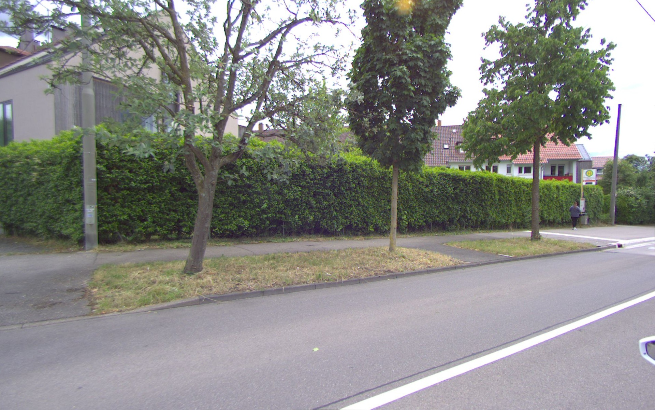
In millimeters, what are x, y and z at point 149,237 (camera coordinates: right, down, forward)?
(-5146, 814, 9572)

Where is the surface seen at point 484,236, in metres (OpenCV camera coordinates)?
(6.14, 1.11, 13.36)

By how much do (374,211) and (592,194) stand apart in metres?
22.0

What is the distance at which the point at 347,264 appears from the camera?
7380 millimetres

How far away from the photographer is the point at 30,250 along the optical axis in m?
7.66

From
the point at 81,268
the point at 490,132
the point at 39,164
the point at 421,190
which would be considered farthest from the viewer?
the point at 421,190

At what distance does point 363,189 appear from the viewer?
13160 millimetres

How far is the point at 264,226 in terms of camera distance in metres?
11.0

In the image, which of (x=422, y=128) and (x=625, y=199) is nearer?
(x=422, y=128)

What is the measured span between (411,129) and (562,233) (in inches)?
518

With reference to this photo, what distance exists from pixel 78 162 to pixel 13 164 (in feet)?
10.4

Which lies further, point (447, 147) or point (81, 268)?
point (447, 147)

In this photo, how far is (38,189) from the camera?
9042mm

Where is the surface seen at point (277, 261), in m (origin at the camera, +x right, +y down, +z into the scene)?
(-1.13, 1.12, 7.28)

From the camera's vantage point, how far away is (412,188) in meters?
14.6

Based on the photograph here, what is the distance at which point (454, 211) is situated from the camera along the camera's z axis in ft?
53.7

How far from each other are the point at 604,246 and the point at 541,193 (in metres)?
8.19

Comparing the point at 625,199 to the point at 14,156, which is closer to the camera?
the point at 14,156

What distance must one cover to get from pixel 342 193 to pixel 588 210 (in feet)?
77.0

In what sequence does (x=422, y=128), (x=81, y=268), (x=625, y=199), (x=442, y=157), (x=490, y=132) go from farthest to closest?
(x=442, y=157), (x=625, y=199), (x=490, y=132), (x=422, y=128), (x=81, y=268)

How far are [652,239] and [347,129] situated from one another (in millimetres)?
17596

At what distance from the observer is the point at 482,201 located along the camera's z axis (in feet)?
57.7

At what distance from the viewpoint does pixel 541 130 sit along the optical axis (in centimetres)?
1343
